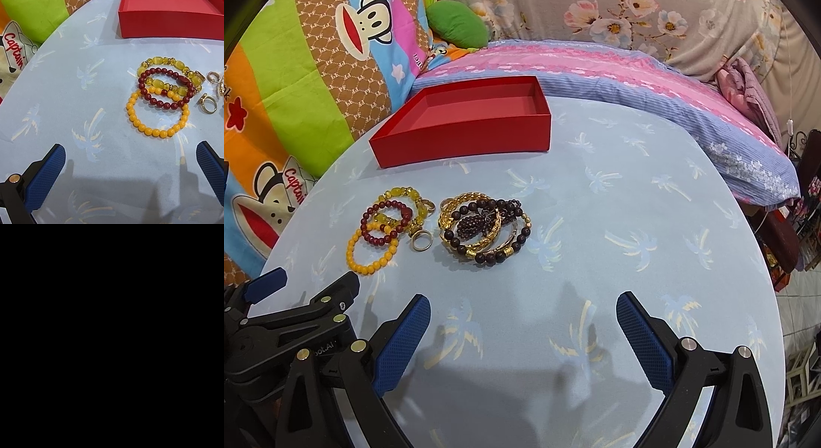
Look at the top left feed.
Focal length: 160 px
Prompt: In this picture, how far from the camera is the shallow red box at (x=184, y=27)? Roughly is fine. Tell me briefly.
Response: 20 centimeters or so.

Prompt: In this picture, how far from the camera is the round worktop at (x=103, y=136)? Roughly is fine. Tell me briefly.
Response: 16 centimeters or so.

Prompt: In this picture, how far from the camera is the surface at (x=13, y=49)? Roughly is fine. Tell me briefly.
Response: 27 centimeters or so.

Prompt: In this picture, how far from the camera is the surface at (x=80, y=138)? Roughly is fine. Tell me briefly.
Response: 16 centimeters or so.

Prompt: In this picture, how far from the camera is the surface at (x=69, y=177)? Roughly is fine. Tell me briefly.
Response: 14 centimeters or so.

